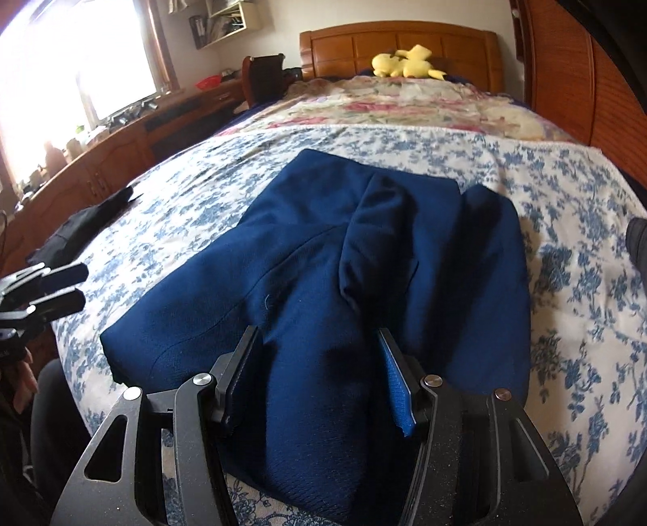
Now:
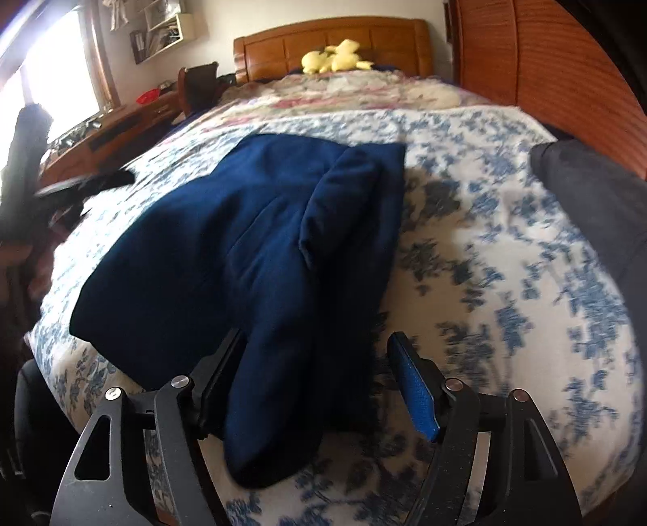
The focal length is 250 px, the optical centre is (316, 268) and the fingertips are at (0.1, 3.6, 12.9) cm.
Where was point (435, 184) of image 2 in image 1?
[550, 249]
